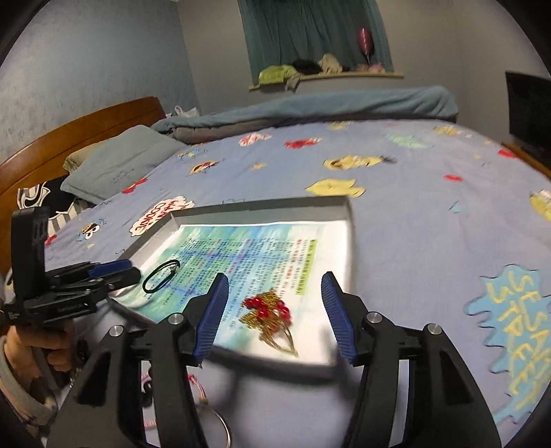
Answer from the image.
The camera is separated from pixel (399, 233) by 206 mm.
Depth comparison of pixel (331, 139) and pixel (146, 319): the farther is pixel (331, 139).
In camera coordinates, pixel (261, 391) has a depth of 111 mm.
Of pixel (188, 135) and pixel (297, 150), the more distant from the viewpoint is pixel (188, 135).
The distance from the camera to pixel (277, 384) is 114 mm.
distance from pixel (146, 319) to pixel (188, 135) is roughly 1255 mm
